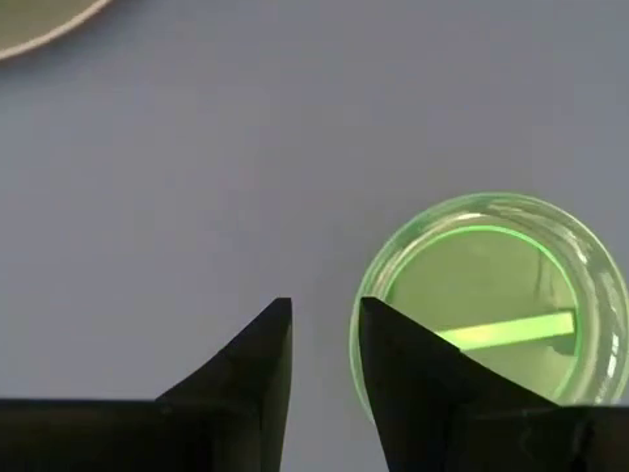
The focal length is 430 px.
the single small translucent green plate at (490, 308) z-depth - 240 mm
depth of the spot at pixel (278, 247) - 225 mm
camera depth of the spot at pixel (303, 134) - 226 mm
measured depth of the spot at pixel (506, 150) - 242 mm
